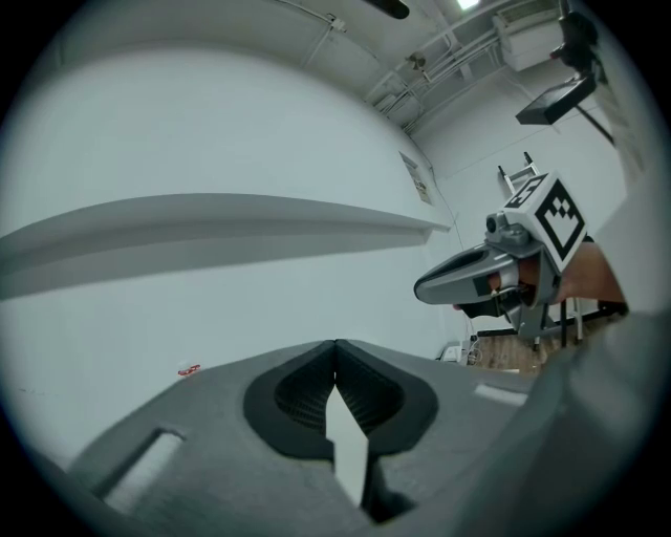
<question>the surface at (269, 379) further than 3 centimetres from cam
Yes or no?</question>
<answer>Yes.</answer>
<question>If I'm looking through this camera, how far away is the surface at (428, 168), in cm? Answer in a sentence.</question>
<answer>The distance from the camera to the surface at (428, 168) is 106.0 centimetres.</answer>
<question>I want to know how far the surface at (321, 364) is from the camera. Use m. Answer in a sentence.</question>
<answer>The z-distance from the camera to the surface at (321, 364) is 0.091 metres.</answer>
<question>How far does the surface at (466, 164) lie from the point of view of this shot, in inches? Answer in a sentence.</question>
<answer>Seen from the camera, the surface at (466, 164) lies at a depth of 33.7 inches.</answer>
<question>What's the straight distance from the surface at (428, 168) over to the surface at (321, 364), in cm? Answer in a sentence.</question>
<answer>The surface at (321, 364) lies at a distance from the surface at (428, 168) of about 152.1 centimetres.</answer>
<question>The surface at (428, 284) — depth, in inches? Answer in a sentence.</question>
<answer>In this image, the depth of the surface at (428, 284) is roughly 6.0 inches.</answer>
